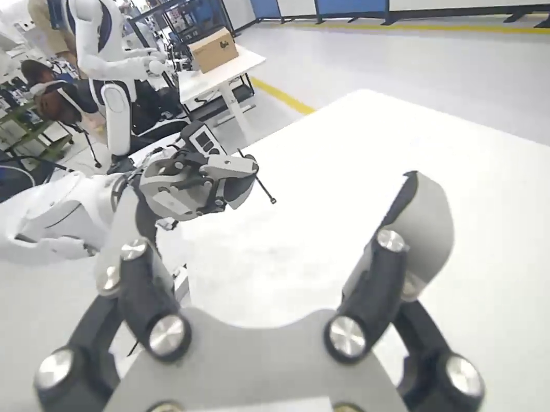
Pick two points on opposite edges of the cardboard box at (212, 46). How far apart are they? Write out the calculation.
Real size ≈ 19.9 cm
Endpoints: (207, 36), (221, 64)
Size in pixels = √((221 - 207)² + (64 - 36)²) = 31 px
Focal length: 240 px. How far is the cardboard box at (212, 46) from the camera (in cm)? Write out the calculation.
Depth = focal length × real size / size in pixels = 240 × 19.9 / 31 = 154.1 cm
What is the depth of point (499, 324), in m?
0.230
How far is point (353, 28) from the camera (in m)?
2.751
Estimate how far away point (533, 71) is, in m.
1.308
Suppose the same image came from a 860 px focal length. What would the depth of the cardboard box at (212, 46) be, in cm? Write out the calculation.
Depth = focal length × real size / size in pixels = 860 × 19.9 / 31 = 552.1 cm
